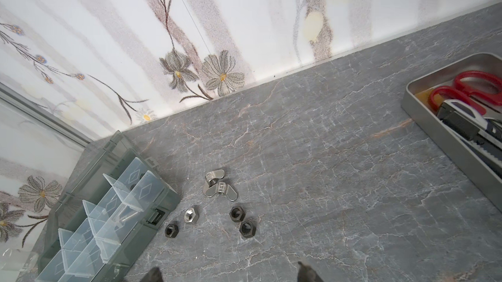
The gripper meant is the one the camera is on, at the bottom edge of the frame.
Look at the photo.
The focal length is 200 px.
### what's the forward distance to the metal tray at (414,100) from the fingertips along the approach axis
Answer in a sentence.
The forward offset of the metal tray at (414,100) from the gripper's fingertips along the approach axis is 18.8 cm.

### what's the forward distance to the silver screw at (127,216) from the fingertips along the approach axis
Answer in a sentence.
The forward offset of the silver screw at (127,216) from the gripper's fingertips along the approach axis is 24.2 cm.

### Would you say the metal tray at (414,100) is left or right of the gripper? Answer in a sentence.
Relative to the gripper, the metal tray at (414,100) is on the right.

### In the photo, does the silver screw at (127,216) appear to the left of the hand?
yes

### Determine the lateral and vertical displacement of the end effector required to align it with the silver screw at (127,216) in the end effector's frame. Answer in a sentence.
To line the gripper up with the silver screw at (127,216) in its own frame, it should move 19.4 cm to the left and 16.8 cm down.

